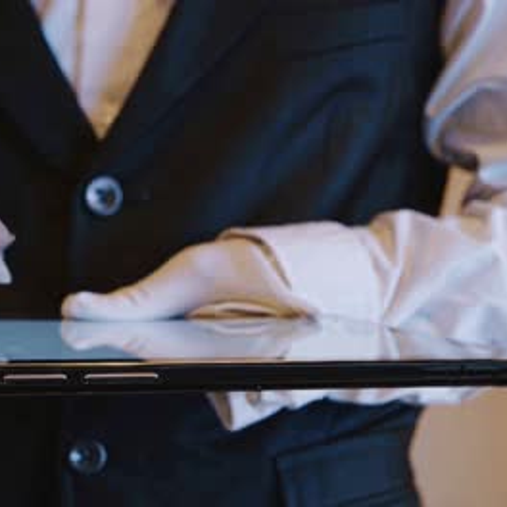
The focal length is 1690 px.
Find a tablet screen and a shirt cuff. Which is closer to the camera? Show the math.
Tablet screen: pixel (160, 340), depth ≈ 58.4 cm
Shirt cuff: pixel (321, 265), depth ≈ 67.3 cm
Comparison: 58.4 < 67.3
Closer to the camera: tablet screen
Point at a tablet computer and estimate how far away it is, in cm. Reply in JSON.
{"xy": [144, 358], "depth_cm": 54.4}
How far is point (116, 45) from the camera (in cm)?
72.5
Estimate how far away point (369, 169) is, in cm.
75.5
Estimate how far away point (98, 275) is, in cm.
71.9
